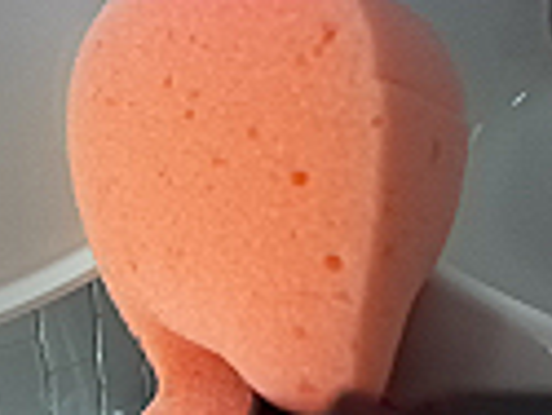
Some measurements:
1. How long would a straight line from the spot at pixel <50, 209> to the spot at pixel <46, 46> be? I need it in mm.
82 millimeters
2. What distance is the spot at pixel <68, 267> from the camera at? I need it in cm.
19.6 centimeters
